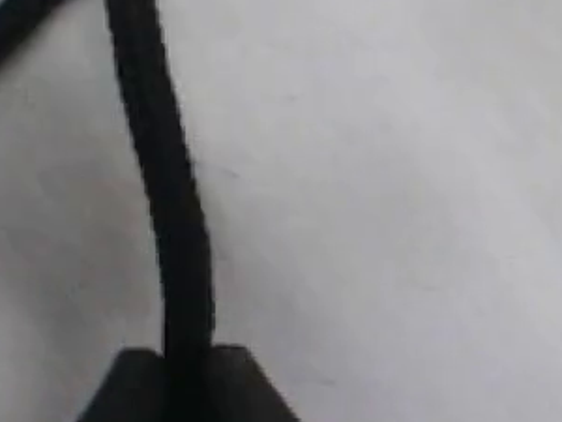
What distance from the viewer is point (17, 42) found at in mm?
139

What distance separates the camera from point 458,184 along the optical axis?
0.161 m

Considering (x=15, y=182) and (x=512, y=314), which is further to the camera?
(x=512, y=314)

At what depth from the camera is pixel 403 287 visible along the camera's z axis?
0.535ft

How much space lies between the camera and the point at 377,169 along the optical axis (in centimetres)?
15.8

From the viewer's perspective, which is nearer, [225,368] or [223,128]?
[225,368]

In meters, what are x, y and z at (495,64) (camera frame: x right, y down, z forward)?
(0.035, -0.024, 0.158)

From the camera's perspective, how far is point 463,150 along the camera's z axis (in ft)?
0.525

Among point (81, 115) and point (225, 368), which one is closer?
point (225, 368)

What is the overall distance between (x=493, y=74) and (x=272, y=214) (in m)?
0.043

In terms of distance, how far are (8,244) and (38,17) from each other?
0.037 metres

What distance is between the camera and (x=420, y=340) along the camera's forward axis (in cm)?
16.6

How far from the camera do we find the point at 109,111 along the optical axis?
0.146 meters

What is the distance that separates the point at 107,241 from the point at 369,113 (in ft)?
0.158

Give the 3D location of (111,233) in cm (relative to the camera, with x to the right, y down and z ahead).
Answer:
(-2.8, 0.4, 15.0)

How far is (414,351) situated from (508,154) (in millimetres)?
37

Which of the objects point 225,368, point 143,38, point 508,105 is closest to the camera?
point 225,368

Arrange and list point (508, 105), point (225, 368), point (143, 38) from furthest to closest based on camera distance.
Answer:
point (508, 105) > point (143, 38) > point (225, 368)

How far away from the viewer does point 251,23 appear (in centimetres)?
14.8

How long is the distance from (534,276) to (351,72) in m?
0.049

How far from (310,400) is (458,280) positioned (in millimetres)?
33

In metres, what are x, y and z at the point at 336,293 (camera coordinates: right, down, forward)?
(0.009, 0.014, 0.161)

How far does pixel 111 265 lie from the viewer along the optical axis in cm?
15.2
